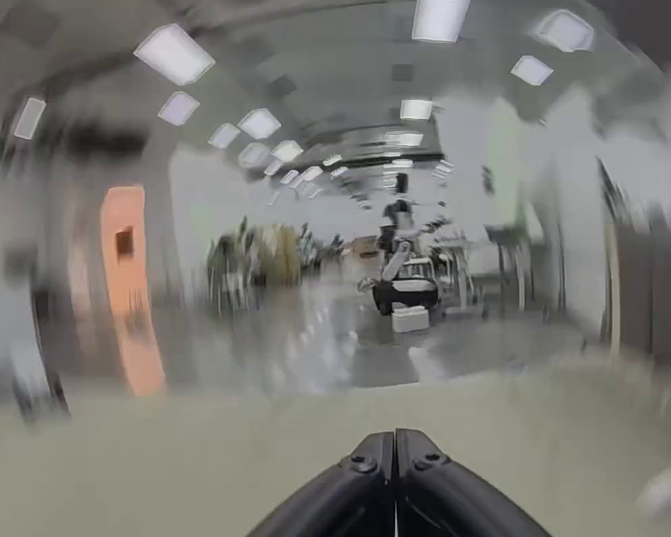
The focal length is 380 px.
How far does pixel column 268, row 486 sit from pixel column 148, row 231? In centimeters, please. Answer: Roughly 614.3 cm
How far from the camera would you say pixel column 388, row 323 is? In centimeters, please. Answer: Roughly 380.2 cm
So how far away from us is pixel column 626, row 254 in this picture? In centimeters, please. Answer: Roughly 80.5 cm
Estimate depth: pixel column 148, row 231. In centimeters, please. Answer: Roughly 585.4 cm
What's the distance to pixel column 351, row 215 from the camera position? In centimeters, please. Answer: Roughly 567.5 cm
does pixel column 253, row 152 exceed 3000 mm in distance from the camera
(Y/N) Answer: Y
